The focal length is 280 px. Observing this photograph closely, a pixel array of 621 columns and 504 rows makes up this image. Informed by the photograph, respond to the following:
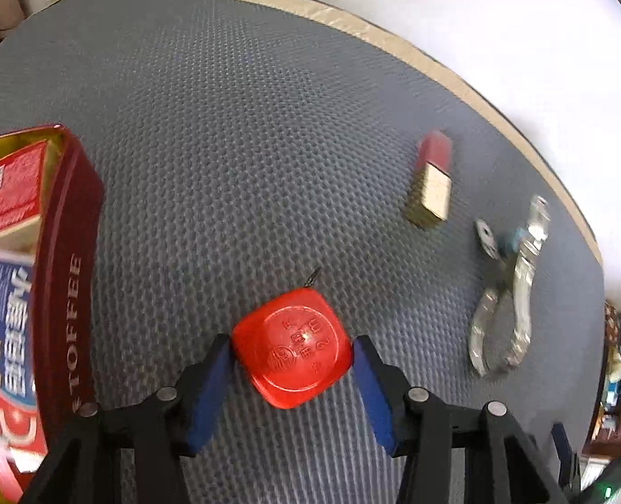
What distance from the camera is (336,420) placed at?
0.120 metres

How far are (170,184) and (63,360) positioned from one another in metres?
0.099

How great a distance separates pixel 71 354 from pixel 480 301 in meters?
0.238

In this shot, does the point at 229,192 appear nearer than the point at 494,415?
No

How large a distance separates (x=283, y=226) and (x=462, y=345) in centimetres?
13.5

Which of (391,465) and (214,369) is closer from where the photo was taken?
(214,369)

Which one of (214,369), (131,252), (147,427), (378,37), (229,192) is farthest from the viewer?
(378,37)

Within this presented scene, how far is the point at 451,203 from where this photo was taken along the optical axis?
0.183 metres

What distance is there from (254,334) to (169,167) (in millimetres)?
97

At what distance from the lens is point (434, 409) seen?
2.54 inches

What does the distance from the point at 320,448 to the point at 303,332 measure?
0.067m

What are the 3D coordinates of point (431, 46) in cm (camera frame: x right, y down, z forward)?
(15.3, -25.3, 24.9)

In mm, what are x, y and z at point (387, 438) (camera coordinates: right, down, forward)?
(23, 52, 64)

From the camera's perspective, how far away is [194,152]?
136 millimetres

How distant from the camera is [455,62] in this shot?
25.6cm

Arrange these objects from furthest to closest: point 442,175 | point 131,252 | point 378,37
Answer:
point 378,37 > point 442,175 > point 131,252

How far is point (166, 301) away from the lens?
11.2cm

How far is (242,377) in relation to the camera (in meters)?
0.114

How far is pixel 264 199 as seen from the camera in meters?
0.140

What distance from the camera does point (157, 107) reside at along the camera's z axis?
13.6 cm

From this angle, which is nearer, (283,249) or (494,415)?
(494,415)

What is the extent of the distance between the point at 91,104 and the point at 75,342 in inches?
5.94

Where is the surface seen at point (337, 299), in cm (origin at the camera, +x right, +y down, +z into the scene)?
(1.4, 2.3, 13.7)
